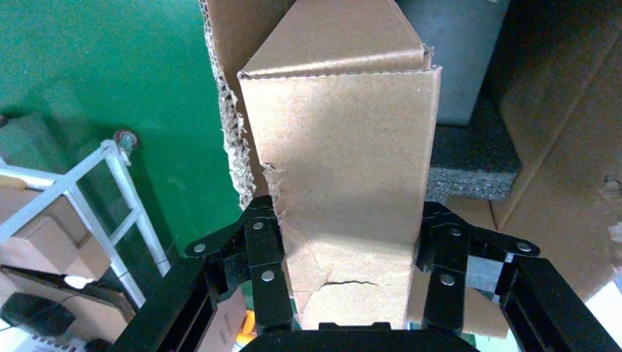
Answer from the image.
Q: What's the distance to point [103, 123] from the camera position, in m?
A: 1.403 metres
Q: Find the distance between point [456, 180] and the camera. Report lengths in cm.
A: 38.1 centimetres
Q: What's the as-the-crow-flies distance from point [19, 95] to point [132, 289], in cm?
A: 99.8 centimetres
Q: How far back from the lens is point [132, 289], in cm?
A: 142.3 centimetres
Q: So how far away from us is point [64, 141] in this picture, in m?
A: 1.531 metres
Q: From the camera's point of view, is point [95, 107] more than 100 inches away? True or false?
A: false
